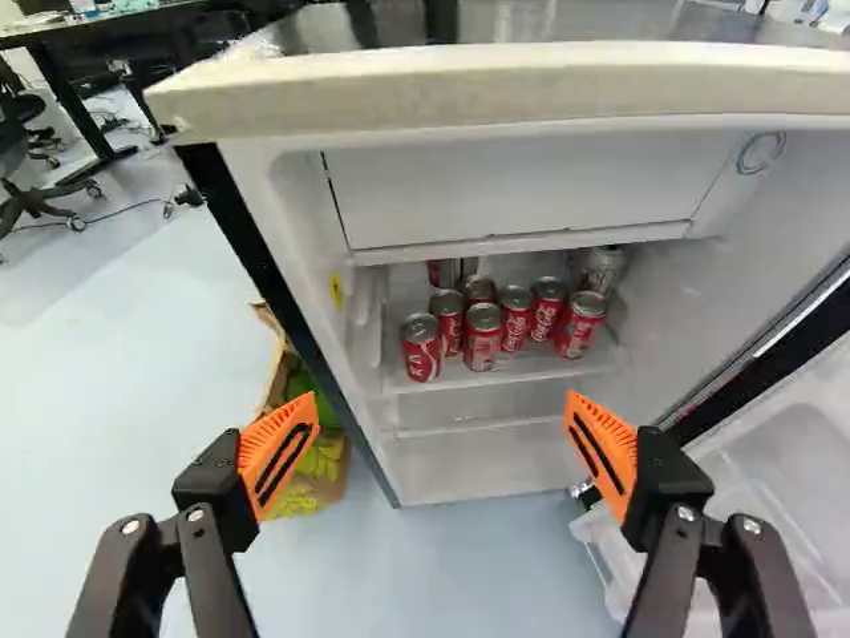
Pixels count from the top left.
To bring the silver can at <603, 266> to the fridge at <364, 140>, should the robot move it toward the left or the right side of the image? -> left
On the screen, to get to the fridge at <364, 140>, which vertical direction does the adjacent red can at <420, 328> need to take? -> up
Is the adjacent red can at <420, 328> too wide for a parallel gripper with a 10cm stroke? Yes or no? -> No
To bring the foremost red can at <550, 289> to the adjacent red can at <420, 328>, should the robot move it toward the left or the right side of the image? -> left
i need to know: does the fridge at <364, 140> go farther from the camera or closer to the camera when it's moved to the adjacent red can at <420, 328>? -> farther
